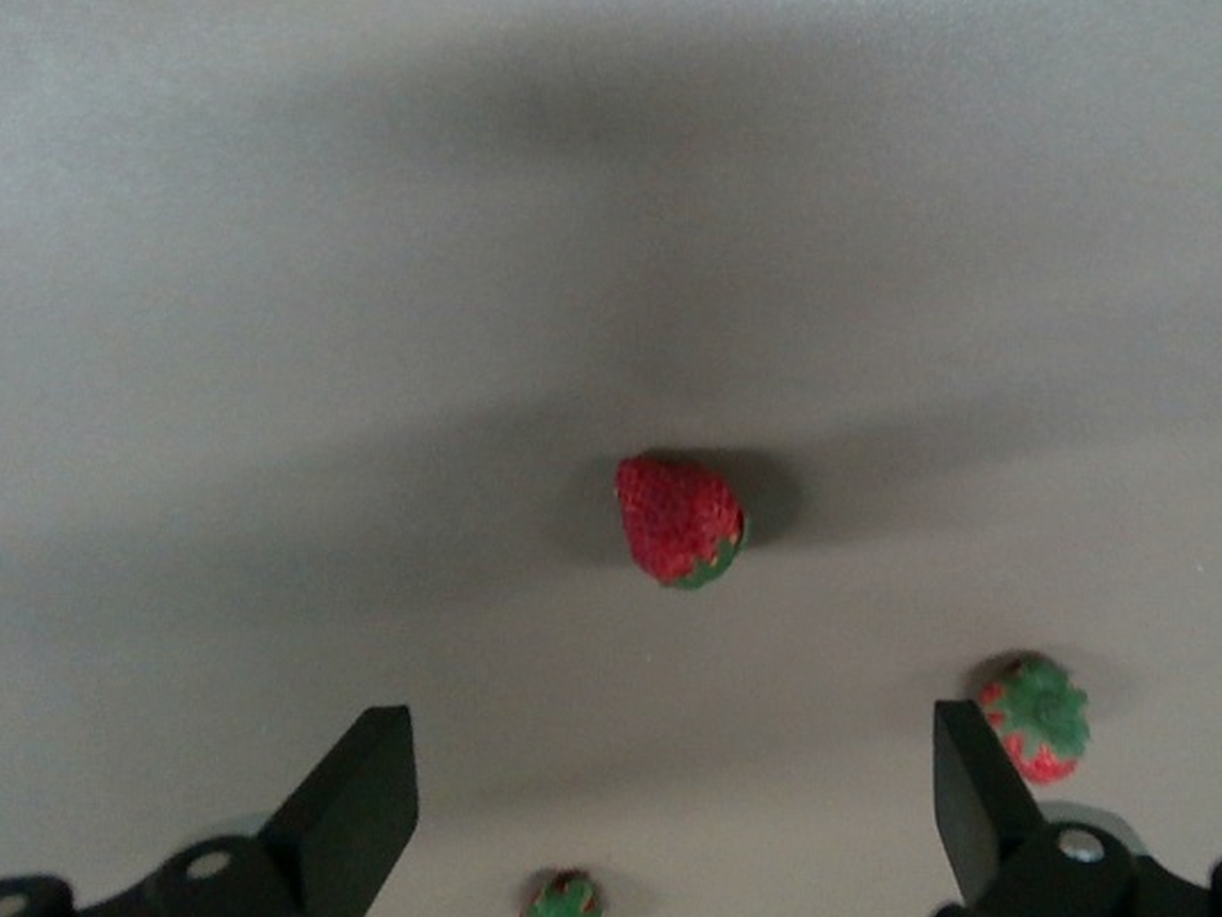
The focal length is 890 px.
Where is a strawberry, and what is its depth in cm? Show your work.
Pixel: (680, 512)
Opposite edges: (669, 462), (700, 584)
Apparent span = √((700 − 669)² + (584 − 462)²) = 126 px
Real span ≈ 3.4 cm
Depth = focal length × real span / apparent span = 890 × 3.4 / 126 = 24.0 cm
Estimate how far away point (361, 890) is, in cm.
12.7
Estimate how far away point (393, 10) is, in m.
0.202
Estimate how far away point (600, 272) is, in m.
0.226
